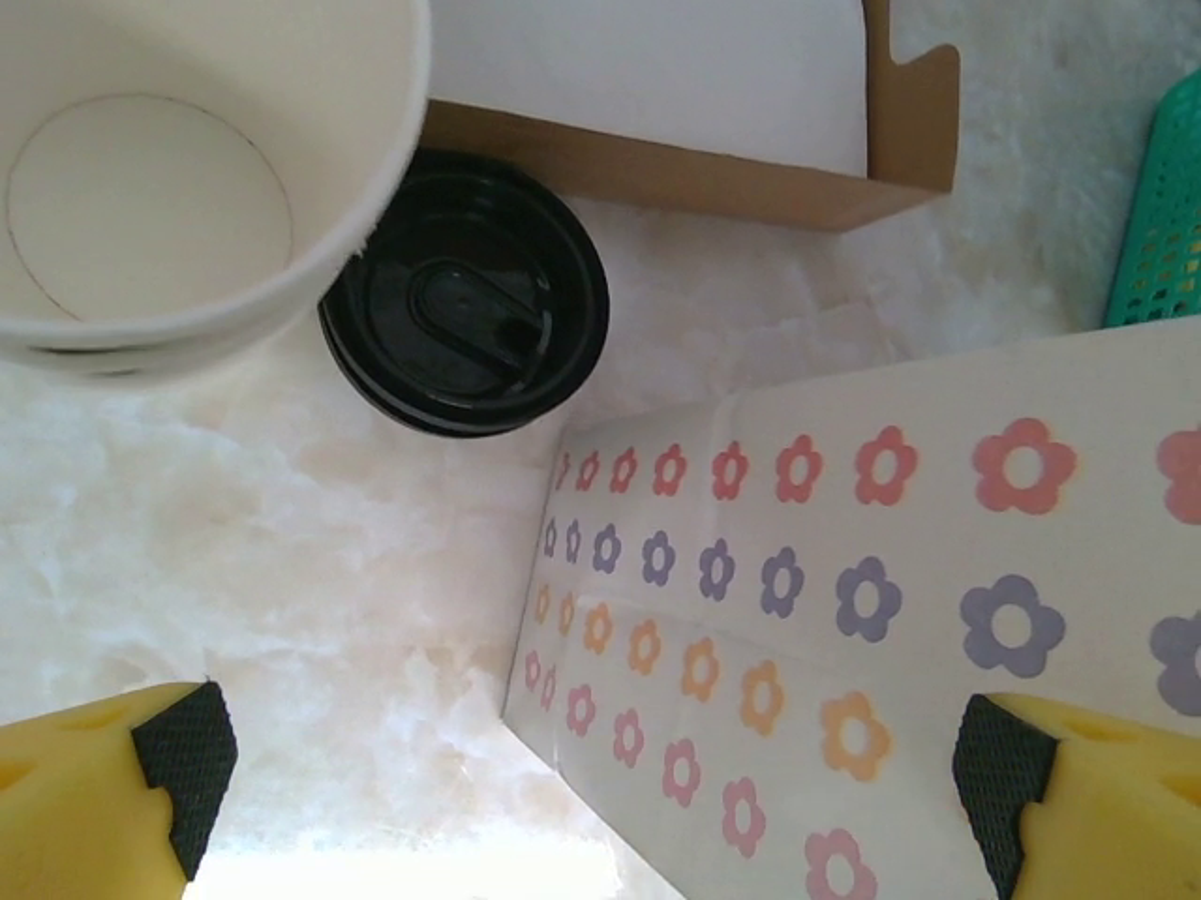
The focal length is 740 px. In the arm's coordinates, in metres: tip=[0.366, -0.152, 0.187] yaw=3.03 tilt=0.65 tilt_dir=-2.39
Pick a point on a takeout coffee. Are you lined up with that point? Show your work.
Takeout coffee: pixel (464, 291)
Going straight down, the gripper lands at: (367, 566)
Error right in the image ~ 0.025 m
Error up in the image ~ 0.090 m
Image right, in the arm's axes = (cos(yaw), sin(yaw)) = (cos(3.03), sin(3.03)) = (-0.994, 0.111)
Image up, in the arm's axes = (-sin(yaw), cos(yaw)) = (-0.111, -0.994)
Move = error right * image right + error up * image up = 0.025 * (-0.994, 0.111) + 0.090 * (-0.111, -0.994) = (-0.035, -0.087) m
Goal = tip + move = (0.366, -0.152) + (-0.035, -0.087) = (0.331, -0.239) m
Distance to move = sqrt((-0.035)**2 + (-0.087)**2) = 0.094 m
Lined up (within 0.02 m)? 0.094 >= 0.02, so no
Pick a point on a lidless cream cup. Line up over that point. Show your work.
Lidless cream cup: pixel (169, 169)
Going straight down, the gripper lands at: (367, 566)
Error right in the image ~ -0.057 m
Error up in the image ~ 0.105 m
Image right, in the arm's axes = (cos(yaw), sin(yaw)) = (cos(3.03), sin(3.03)) = (-0.994, 0.111)
Image up, in the arm's axes = (-sin(yaw), cos(yaw)) = (-0.111, -0.994)
Move = error right * image right + error up * image up = -0.057 * (-0.994, 0.111) + 0.105 * (-0.111, -0.994) = (0.045, -0.111) m
Goal = tip + move = (0.366, -0.152) + (0.045, -0.111) = (0.411, -0.263) m
Distance to move = sqrt(0.045**2 + (-0.111)**2) = 0.120 m
Already lined up (within 0.02 m)? 0.120 >= 0.02, so no
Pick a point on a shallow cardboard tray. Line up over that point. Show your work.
Shallow cardboard tray: pixel (657, 96)
Going straight down, the gripper lands at: (367, 566)
Error right in the image ~ 0.099 m
Error up in the image ~ 0.174 m
Image right, in the arm's axes = (cos(yaw), sin(yaw)) = (cos(3.03), sin(3.03)) = (-0.994, 0.111)
Image up, in the arm's axes = (-sin(yaw), cos(yaw)) = (-0.111, -0.994)
Move = error right * image right + error up * image up = 0.099 * (-0.994, 0.111) + 0.174 * (-0.111, -0.994) = (-0.118, -0.162) m
Goal = tip + move = (0.366, -0.152) + (-0.118, -0.162) = (0.248, -0.314) m
Distance to move = sqrt((-0.118)**2 + (-0.162)**2) = 0.200 m
Already lined up (within 0.02 m)? 0.200 >= 0.02, so no
